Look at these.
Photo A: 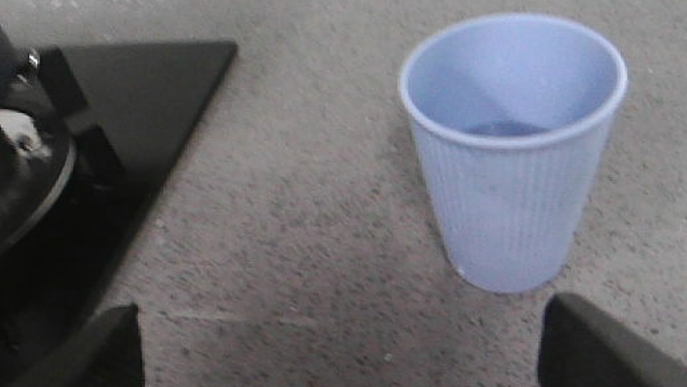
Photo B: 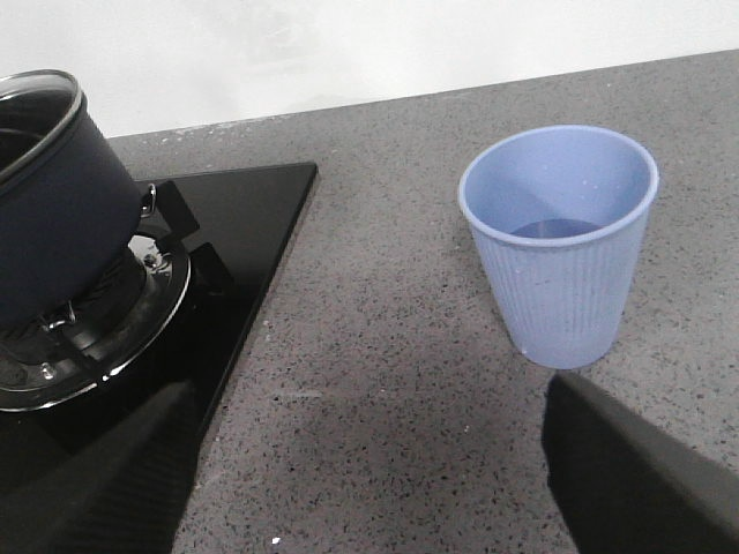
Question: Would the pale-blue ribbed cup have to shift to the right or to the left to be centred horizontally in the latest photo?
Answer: Left

